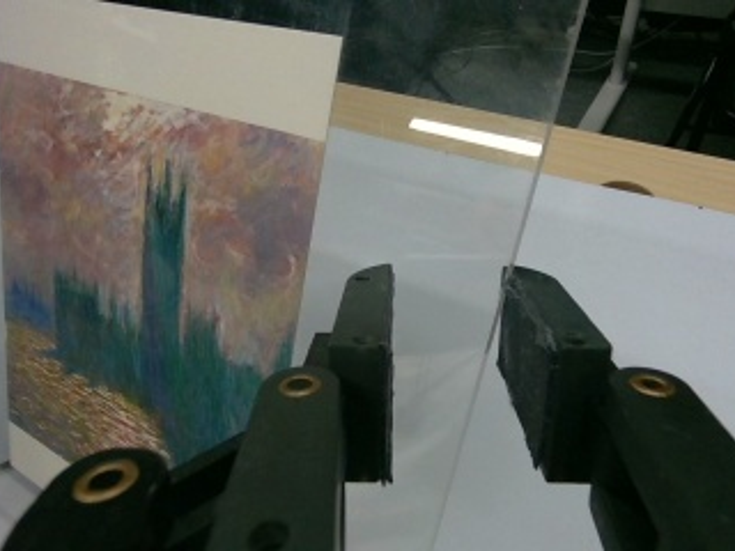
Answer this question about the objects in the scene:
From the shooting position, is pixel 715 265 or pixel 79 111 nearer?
pixel 79 111

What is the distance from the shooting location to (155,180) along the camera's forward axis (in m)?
0.154

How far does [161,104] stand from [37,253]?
7.7 centimetres

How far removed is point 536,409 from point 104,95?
0.152 meters

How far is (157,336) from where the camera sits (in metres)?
0.165

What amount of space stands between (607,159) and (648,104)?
1.319 m

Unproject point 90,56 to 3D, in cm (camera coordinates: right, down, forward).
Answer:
(-8.3, -6.6, 15.6)

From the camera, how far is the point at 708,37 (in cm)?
166.4

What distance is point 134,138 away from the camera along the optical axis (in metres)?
0.155

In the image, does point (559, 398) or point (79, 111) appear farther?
point (79, 111)

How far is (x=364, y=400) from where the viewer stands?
0.250 feet

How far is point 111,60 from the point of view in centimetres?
15.3

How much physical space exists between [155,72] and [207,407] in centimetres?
10.2

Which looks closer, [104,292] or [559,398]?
[559,398]

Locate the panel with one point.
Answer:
(437, 173)

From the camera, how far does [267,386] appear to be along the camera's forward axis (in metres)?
0.071

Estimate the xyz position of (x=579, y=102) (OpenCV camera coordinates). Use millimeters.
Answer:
(676, -552, 1535)

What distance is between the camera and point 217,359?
0.157 meters
